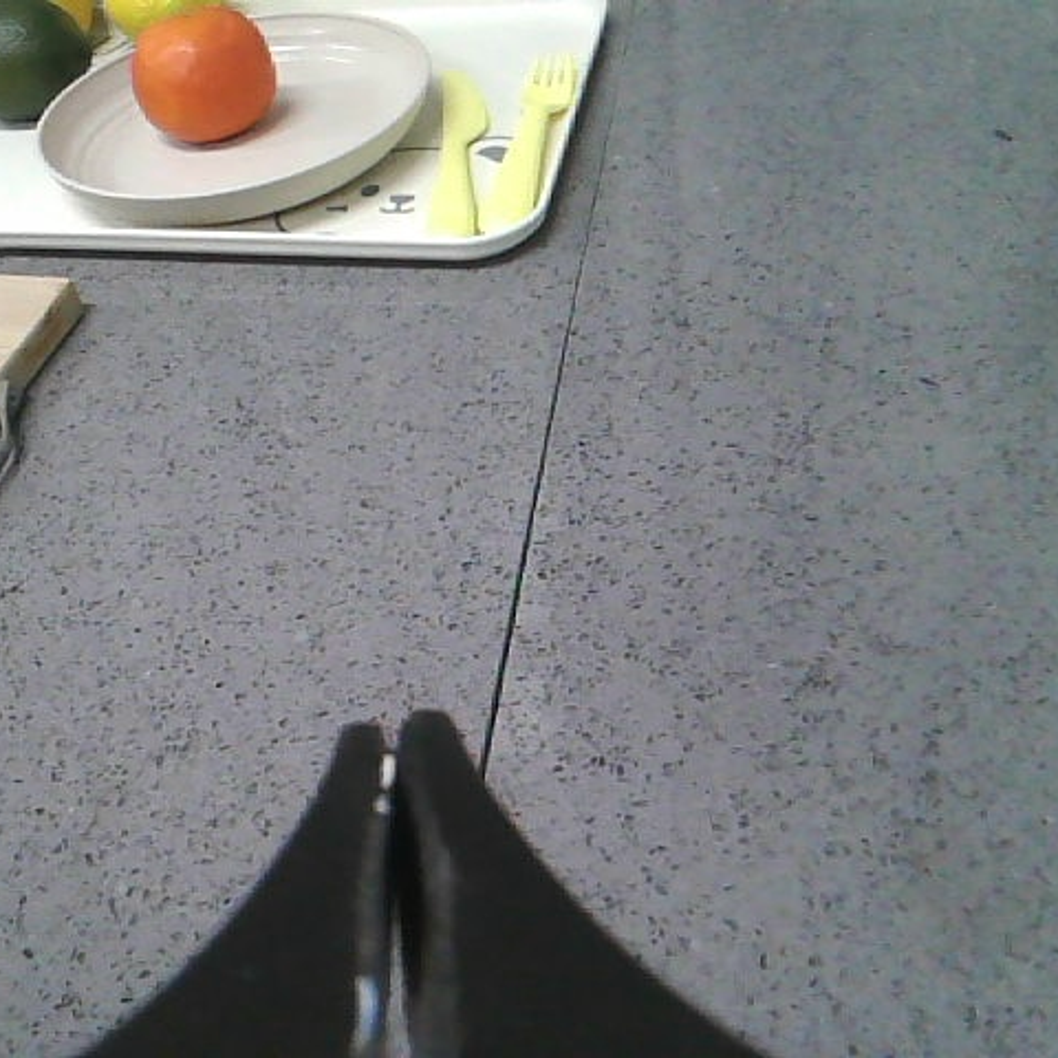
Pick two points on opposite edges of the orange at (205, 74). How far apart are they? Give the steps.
Physical size ≈ 6.8 cm
Edges: (138, 97), (270, 53)
Apparent size = sqrt((270 - 138)^2 + (97 - 53)^2) = 139 px
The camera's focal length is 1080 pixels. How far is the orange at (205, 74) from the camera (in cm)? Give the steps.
Distance from the camera = focal length * physical size / apparent size = 1080 * 6.8 / 139 = 52.8 cm
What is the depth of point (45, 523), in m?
0.38
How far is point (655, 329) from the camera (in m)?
0.41
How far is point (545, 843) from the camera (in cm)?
27.2
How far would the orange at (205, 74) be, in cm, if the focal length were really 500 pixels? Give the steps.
Distance from the camera = focal length * physical size / apparent size = 500 * 6.8 / 139 = 24.5 cm
